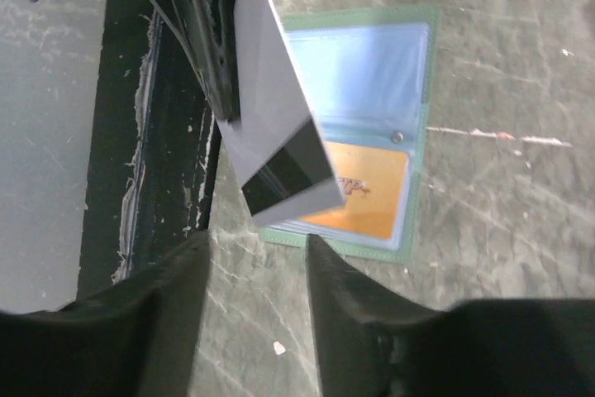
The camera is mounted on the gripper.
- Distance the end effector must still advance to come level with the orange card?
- Estimated 7.7 centimetres.
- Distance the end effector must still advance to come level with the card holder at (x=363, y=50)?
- Estimated 13.8 centimetres.
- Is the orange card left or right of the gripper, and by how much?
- Maybe 6.8 centimetres to the right.
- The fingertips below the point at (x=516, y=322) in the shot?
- No.
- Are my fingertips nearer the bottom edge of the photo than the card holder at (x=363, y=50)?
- Yes.
